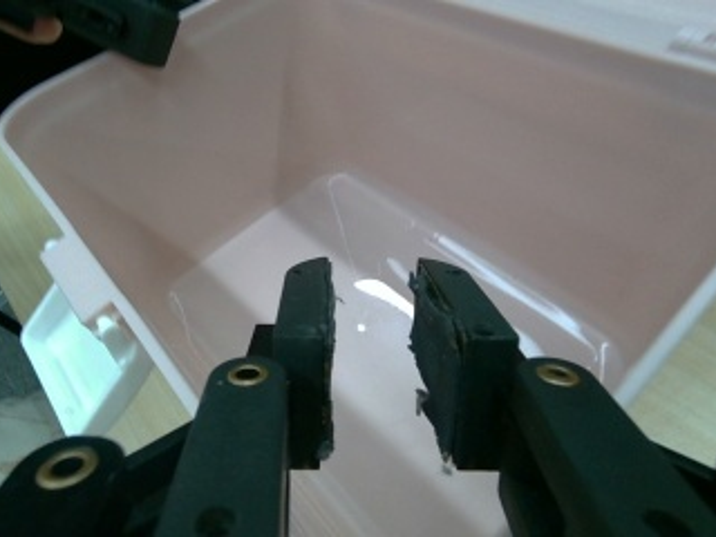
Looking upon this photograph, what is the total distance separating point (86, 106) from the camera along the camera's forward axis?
198mm

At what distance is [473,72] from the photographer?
203 millimetres

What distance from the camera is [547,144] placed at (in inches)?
7.73

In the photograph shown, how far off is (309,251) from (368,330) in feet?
0.205

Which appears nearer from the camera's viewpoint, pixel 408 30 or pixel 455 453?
pixel 455 453

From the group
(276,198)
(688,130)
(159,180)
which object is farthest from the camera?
(276,198)

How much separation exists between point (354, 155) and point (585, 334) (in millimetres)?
162

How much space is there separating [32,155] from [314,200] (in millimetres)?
153

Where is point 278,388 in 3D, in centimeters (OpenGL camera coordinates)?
(-1.1, -1.7, -6.8)

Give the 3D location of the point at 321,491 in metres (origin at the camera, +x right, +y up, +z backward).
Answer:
(-0.015, -0.091, -0.198)

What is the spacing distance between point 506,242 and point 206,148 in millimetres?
161

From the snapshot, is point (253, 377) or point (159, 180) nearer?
point (253, 377)

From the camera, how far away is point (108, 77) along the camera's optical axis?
0.653ft

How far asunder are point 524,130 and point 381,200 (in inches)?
4.26

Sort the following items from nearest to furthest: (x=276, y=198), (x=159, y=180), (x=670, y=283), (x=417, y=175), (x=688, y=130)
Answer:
(x=688, y=130)
(x=670, y=283)
(x=159, y=180)
(x=417, y=175)
(x=276, y=198)

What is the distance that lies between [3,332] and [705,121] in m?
1.347

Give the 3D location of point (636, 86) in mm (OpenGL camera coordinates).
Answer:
(88, 58, -158)

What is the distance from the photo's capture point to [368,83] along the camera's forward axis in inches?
9.94

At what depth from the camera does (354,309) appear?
25.0cm

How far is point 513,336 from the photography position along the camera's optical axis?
2.93 inches

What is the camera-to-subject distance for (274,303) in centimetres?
25.9

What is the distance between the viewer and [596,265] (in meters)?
0.213

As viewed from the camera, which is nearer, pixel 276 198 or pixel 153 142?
pixel 153 142
